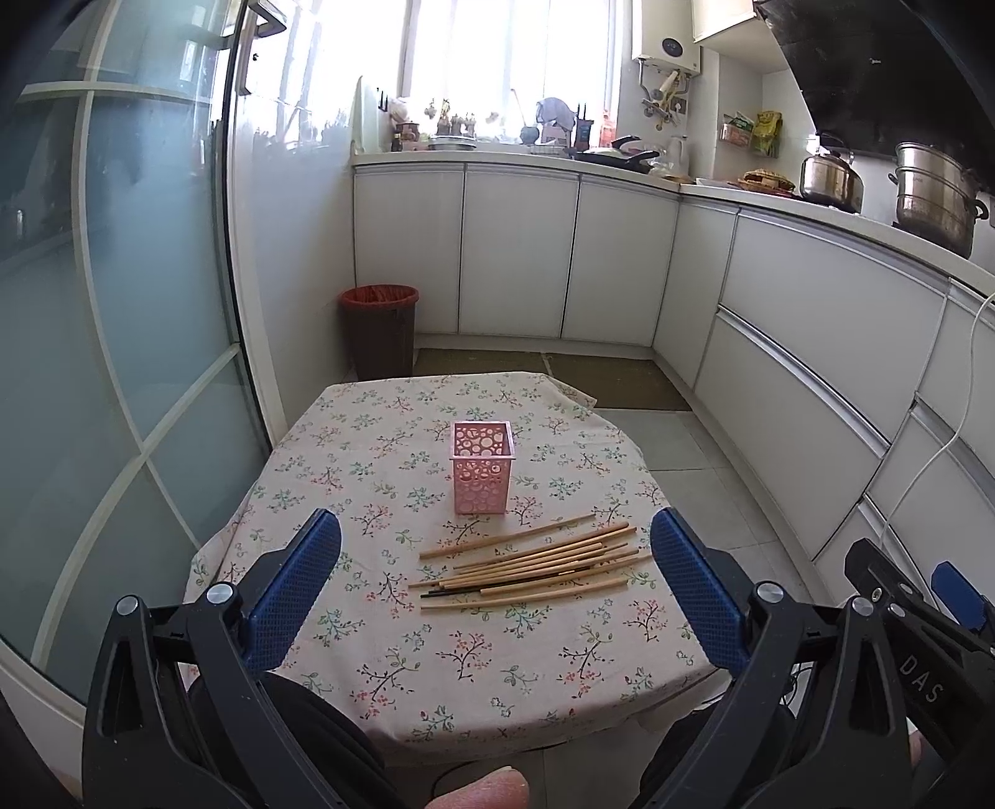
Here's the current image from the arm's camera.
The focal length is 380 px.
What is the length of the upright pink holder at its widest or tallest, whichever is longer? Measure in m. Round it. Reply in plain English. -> Roughly 0.12 m.
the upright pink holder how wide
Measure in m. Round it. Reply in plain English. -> roughly 0.07 m
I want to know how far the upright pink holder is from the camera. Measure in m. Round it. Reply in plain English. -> I'd say 0.45 m.
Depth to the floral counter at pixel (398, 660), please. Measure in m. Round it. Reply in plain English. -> That's 0.31 m.
